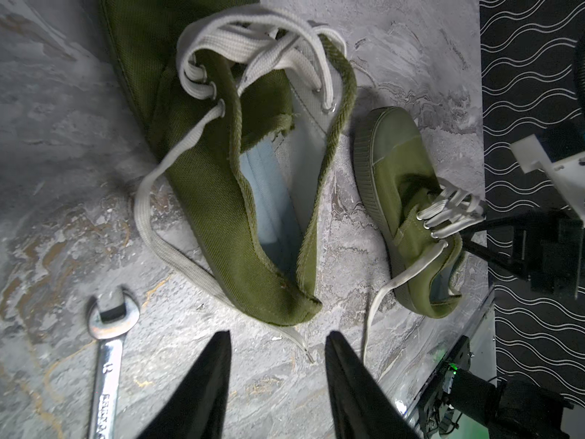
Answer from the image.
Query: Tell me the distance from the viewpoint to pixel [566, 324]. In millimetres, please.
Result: About 582 millimetres.
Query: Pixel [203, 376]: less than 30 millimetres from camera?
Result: No
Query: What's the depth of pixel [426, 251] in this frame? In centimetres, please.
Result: 30.5 centimetres.
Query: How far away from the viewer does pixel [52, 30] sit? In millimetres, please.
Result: Estimated at 119 millimetres.
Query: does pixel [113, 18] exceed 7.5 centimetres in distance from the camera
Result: Yes
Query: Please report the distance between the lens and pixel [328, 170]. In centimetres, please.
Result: 14.4 centimetres or so.
